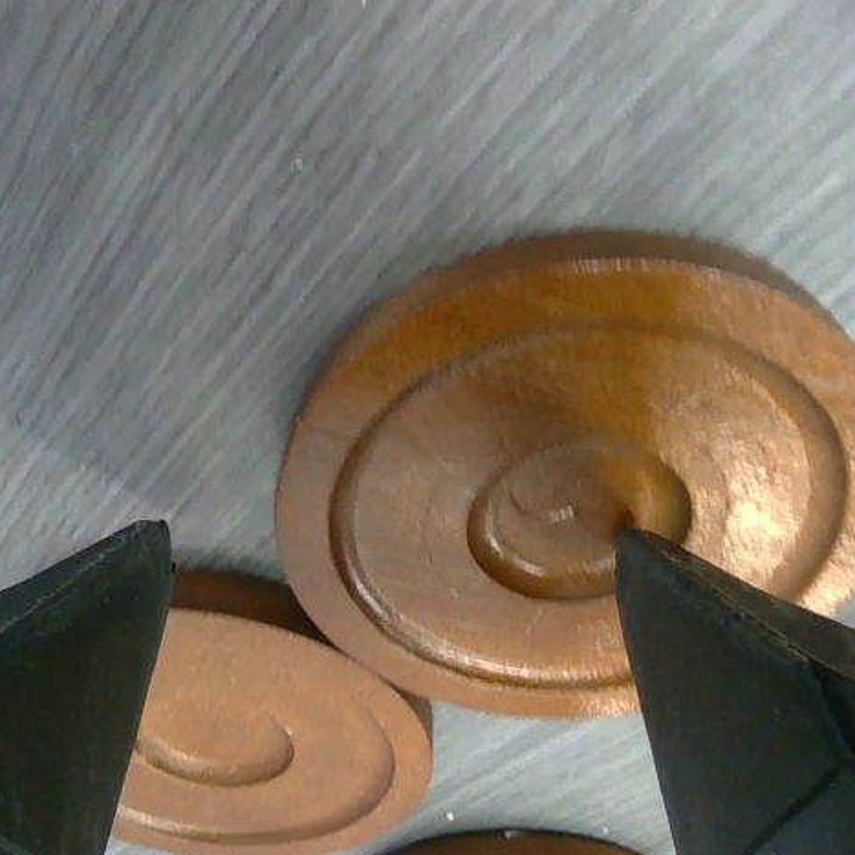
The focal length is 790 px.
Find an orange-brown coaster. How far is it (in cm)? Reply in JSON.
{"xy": [601, 383], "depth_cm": 12.6}
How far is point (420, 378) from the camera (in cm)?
12.5
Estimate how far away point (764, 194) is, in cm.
11.4
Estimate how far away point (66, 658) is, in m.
0.104
